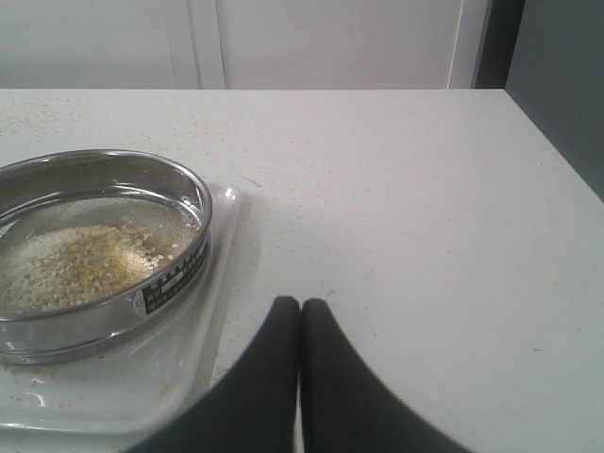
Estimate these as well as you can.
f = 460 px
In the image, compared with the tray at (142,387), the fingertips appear higher.
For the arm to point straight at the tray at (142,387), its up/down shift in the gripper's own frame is 14.5 cm down.
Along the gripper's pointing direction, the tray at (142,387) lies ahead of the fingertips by 14.4 cm.
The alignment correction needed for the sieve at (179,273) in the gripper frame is 8.5 cm to the left and 9.3 cm down.
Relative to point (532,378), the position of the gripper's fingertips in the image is higher.
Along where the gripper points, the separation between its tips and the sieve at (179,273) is 20.1 cm.
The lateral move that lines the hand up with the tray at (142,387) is 10.1 cm to the left.
